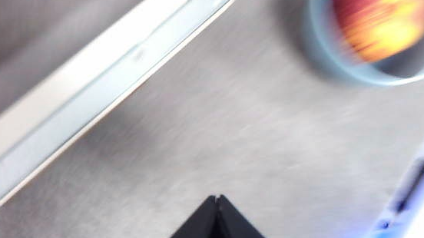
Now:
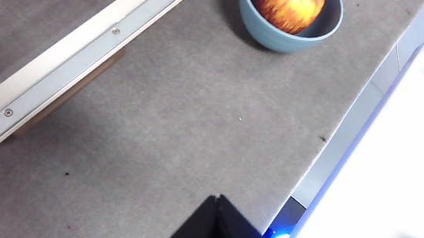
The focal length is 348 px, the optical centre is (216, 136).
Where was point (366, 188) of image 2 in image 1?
out of view
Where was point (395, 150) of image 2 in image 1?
out of view
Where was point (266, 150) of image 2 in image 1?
[322, 208]
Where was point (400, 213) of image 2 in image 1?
out of view
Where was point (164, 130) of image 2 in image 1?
[195, 184]
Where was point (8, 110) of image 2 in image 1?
out of view
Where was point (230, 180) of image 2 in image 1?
out of view
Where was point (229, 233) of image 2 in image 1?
on the gripper
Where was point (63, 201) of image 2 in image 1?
out of view
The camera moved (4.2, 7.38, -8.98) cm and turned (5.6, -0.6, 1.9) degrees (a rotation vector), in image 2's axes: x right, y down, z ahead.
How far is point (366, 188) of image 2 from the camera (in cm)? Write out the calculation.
In image 1: out of view, so can't triangulate
Depth by eye ≈ 39.2 cm
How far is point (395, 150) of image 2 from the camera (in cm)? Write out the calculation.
In image 1: out of view, so can't triangulate
Depth by eye ≈ 41.5 cm
